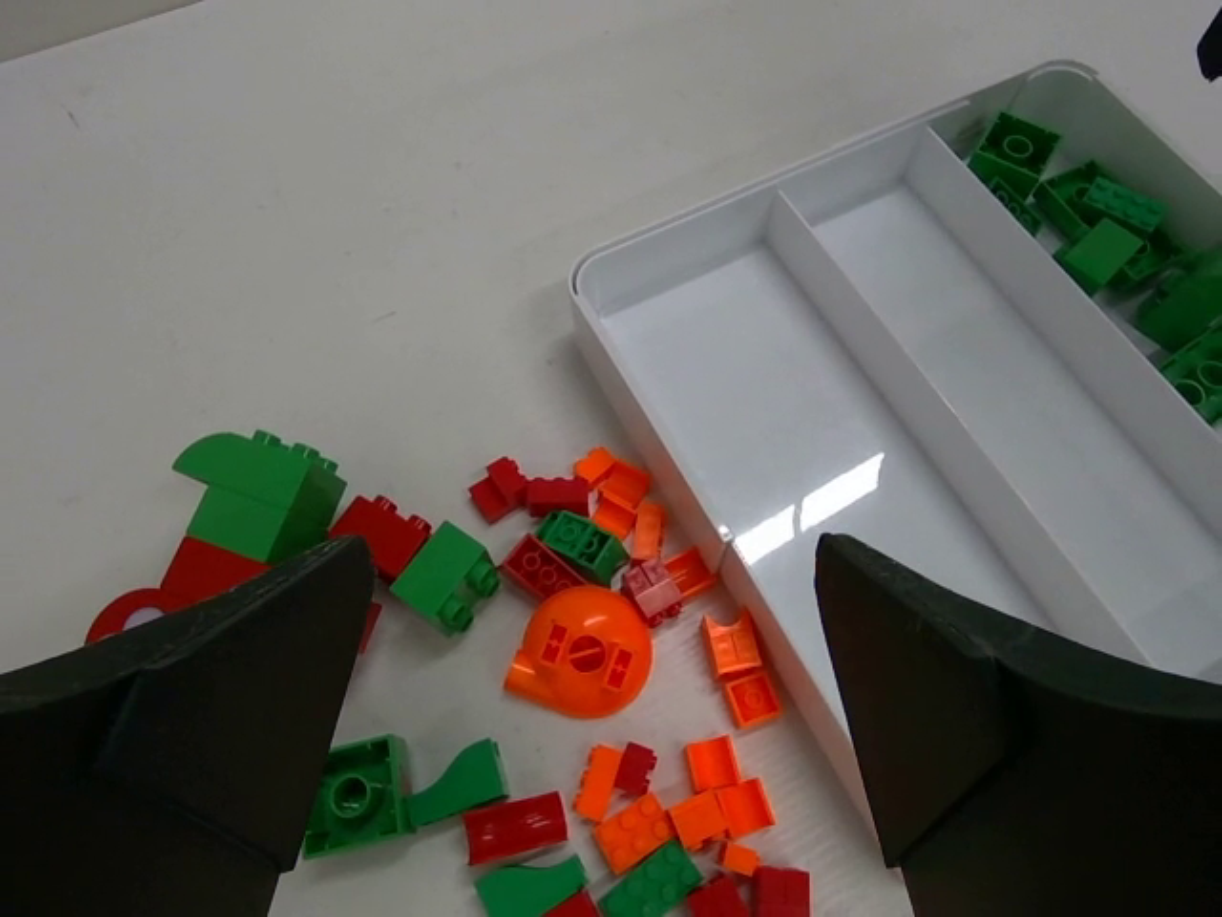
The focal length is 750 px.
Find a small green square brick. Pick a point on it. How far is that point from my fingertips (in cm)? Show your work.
Where the fingertips would meet: at (587, 550), depth ≈ 14.9 cm
Small green square brick: at (1093, 258), depth ≈ 30.6 cm
Ahead = object depth - fingertip depth = 30.6 - 14.9 = 15.7 cm
Right of the fingertips ≈ 20.3 cm
Down from the fingertips ≈ -10.3 cm
Total distance = √(ahead² + right² + down²) = √(15.7² + 20.3² + (-10.3)²) = 27.7 cm
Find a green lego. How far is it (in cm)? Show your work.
Position in the image: (358, 807)
Opposite edges: (343, 746), (363, 845)
Size in pixels = √((363 - 343)² + (845 - 746)²) = 101 px
True size ≈ 3.1 cm
Depth = focal length × true size / size in pixels = 750 × 3.1 / 101 = 23.0 cm
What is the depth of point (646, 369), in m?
0.324
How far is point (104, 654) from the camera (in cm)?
8.8
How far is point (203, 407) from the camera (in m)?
0.324
